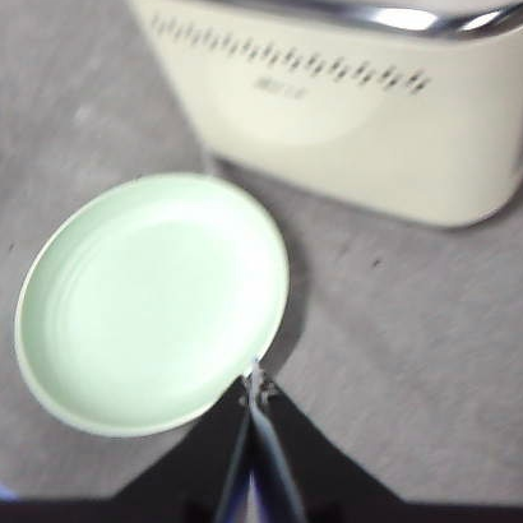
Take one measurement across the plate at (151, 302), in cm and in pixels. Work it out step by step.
Real span ≈ 19.9 cm
Opposite edges: (45, 407), (253, 199)
Span in the image = √((253 − 45)² + (407 − 199)²) = 294 px
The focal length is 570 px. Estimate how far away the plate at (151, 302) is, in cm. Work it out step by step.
Distance = focal length × real span / span in the image = 570 × 19.9 / 294 = 38.6 cm
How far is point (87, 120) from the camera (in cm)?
53.2
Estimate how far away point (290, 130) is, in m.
0.364
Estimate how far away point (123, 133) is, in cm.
51.3
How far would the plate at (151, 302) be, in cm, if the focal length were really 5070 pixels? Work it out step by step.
Distance = focal length × real span / span in the image = 5070 × 19.9 / 294 = 343.2 cm
